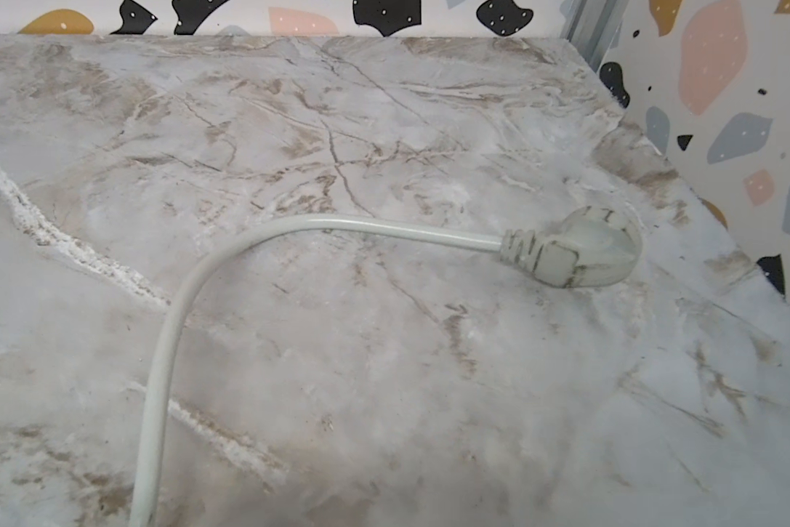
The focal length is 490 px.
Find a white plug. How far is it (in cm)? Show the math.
Pixel: (589, 252)
Opposite edges: (562, 222), (583, 286)
Apparent size = √((583 − 562)² + (286 − 222)²) = 67 px
True size ≈ 2.7 cm
Depth = focal length × true size ÷ apparent size = 490 × 2.7 ÷ 67 = 19.7 cm
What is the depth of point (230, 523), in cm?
15.7
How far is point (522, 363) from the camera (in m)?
0.200
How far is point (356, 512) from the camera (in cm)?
16.1
